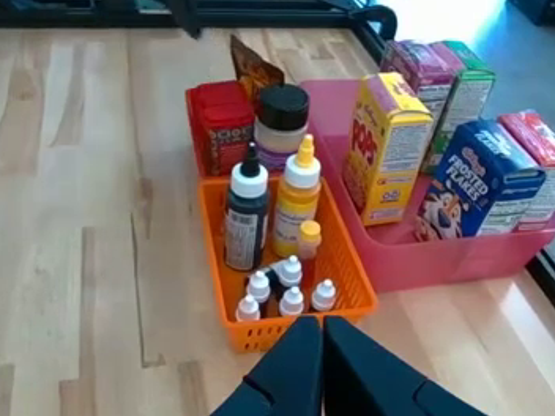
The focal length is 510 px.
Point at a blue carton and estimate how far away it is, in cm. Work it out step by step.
Pixel: (486, 177)
Edge pixels: (459, 235), (510, 134)
Size in the image = sqrt((510 - 459)^2 + (235 - 134)^2) = 113 px
Real size ≈ 8.9 cm
Depth = focal length * real size / size in the image = 510 * 8.9 / 113 = 40.2 cm
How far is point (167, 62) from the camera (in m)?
0.68
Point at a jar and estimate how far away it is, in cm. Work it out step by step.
Pixel: (283, 100)
Edge pixels: (254, 128), (306, 128)
Size in the image = 306 - 254 = 52 px
Real size ≈ 4.5 cm
Depth = focal length * real size / size in the image = 510 * 4.5 / 52 = 44.1 cm
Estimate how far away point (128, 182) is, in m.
0.51
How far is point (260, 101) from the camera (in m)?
0.43
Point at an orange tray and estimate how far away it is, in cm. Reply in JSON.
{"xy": [339, 267], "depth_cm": 40.8}
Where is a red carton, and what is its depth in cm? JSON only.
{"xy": [549, 150], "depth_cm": 40.2}
